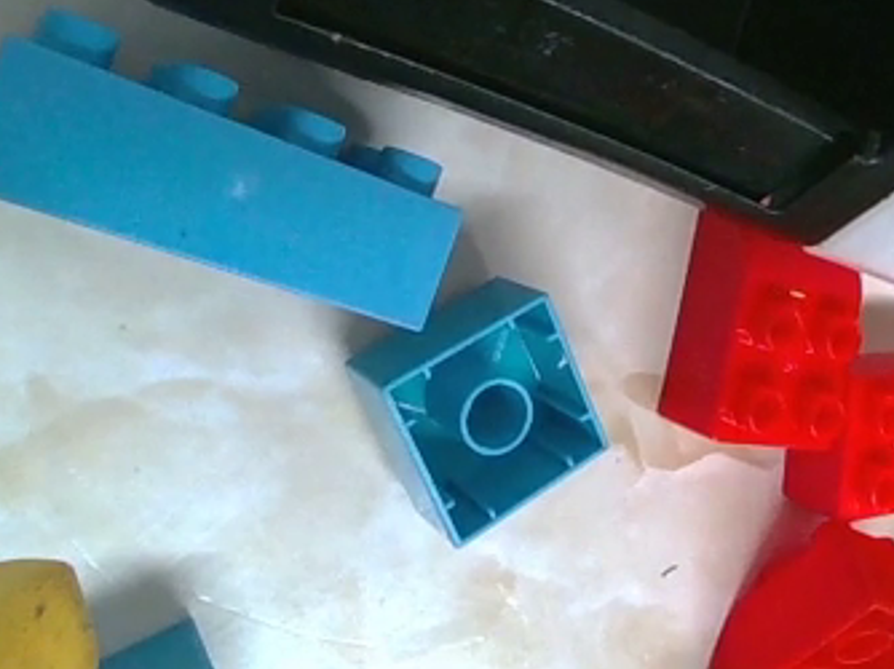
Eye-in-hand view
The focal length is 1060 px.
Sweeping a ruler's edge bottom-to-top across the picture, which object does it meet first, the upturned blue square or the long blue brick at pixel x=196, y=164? the upturned blue square
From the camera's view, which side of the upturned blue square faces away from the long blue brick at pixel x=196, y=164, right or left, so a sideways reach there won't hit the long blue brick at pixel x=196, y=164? right
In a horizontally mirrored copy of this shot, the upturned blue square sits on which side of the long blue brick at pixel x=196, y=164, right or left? left
